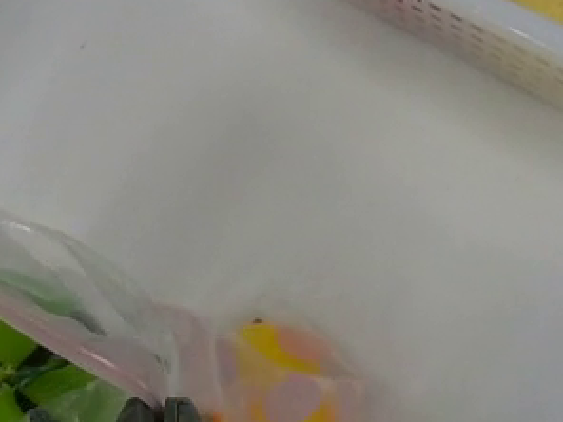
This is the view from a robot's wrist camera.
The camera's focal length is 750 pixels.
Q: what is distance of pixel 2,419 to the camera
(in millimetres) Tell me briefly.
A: Depth: 149 mm.
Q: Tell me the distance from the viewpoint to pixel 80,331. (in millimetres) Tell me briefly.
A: Its depth is about 155 mm.
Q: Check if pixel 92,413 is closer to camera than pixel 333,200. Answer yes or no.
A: yes
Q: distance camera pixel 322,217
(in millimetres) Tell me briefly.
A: I'd say 396 mm.
